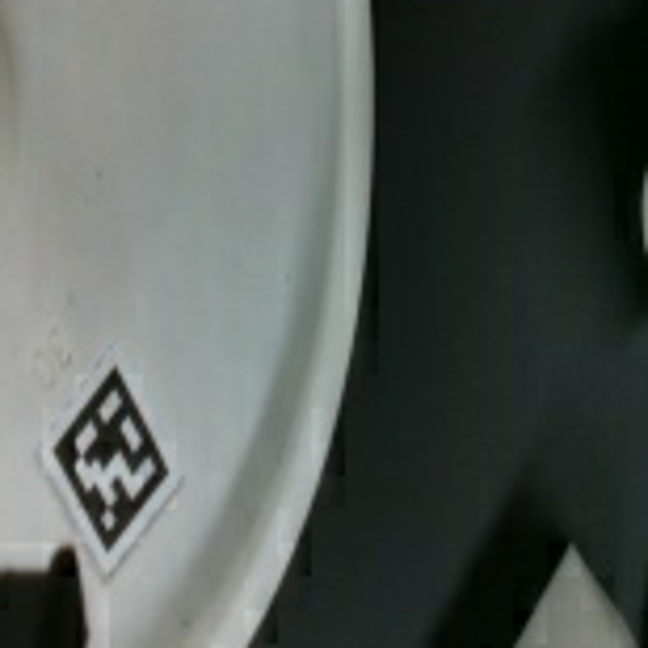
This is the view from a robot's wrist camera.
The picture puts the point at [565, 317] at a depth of 0.171 meters.
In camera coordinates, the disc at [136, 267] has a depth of 0.156 meters.
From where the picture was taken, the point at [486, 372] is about 0.172 meters away.
